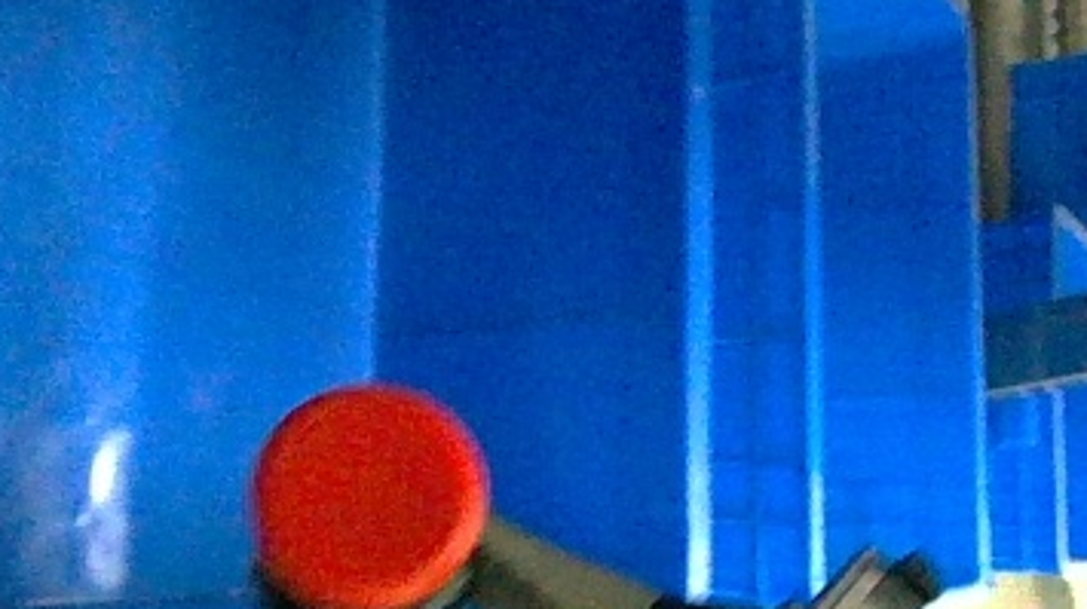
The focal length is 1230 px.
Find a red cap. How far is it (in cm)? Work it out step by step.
Position in the image: (372, 481)
Opposite edges: (255, 503), (488, 503)
Apparent size = 488 - 255 = 233 px
Real size ≈ 3.6 cm
Depth = focal length * real size / apparent size = 1230 * 3.6 / 233 = 19.0 cm
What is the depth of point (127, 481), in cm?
46.2
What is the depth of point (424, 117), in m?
0.578
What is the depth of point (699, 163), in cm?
50.2
